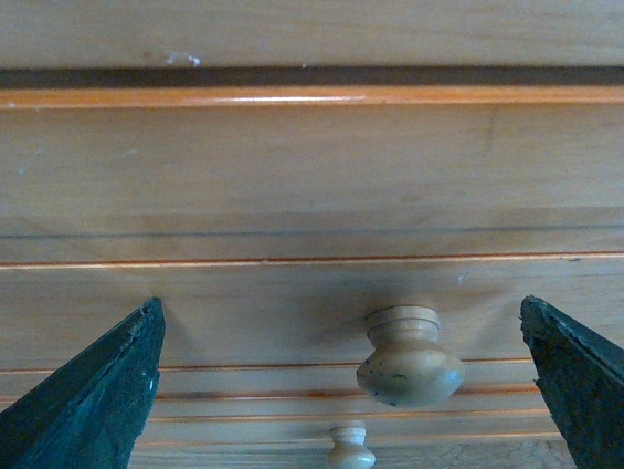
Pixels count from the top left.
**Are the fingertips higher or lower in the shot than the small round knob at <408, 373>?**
higher

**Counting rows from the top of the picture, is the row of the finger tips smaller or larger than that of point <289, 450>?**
smaller

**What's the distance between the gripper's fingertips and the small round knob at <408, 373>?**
about 0.021 m

